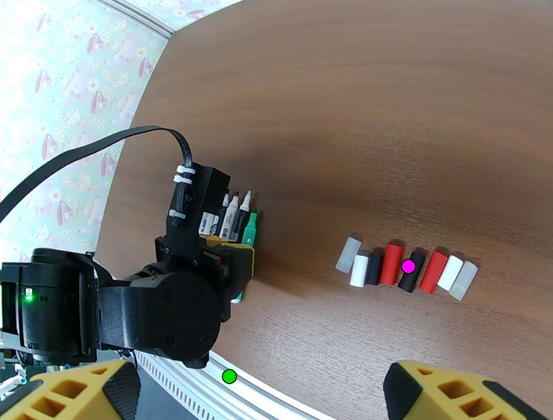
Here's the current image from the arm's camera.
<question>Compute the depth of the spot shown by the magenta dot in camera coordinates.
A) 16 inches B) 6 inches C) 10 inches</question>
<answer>C</answer>
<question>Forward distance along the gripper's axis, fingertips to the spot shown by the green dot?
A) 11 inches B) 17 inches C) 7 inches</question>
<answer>C</answer>
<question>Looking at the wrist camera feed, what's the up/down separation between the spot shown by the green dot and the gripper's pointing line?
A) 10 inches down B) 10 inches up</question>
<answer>A</answer>
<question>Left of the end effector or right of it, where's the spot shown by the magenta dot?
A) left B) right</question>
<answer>B</answer>
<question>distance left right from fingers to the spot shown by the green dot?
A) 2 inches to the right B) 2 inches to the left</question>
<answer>B</answer>
